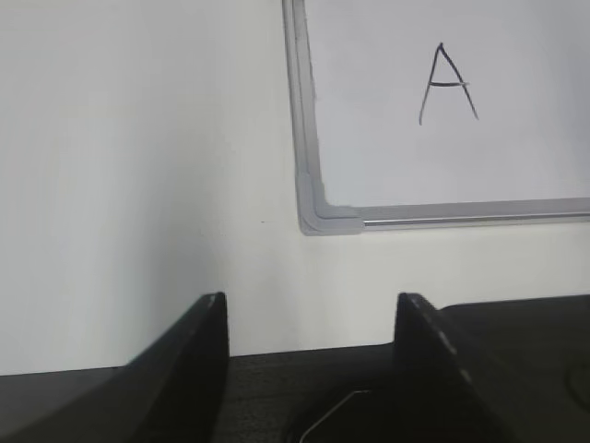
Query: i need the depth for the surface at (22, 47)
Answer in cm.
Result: About 38.6 cm.
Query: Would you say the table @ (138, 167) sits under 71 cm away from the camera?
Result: yes
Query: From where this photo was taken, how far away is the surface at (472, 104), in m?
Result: It's roughly 0.388 m from the lens.
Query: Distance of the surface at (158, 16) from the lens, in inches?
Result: It's about 15.9 in away.
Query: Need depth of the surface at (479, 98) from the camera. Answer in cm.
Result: Depth: 39.0 cm.
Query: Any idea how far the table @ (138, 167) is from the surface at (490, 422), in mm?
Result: Just about 338 mm.
